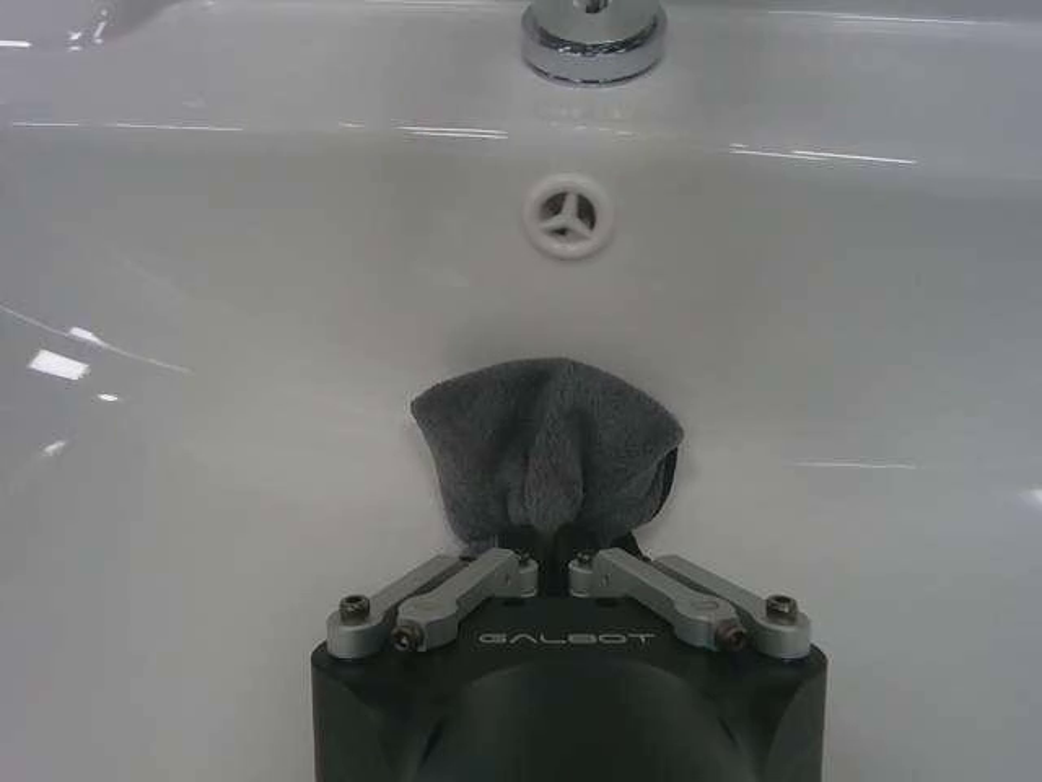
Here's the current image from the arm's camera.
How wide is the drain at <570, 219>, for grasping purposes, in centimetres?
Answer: 2.8 cm
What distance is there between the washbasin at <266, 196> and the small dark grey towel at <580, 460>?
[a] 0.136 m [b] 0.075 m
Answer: a
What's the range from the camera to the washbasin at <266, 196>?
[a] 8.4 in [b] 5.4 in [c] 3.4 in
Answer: a
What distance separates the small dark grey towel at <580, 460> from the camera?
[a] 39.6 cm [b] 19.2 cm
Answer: b
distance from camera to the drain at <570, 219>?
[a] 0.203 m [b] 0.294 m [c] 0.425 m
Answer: a
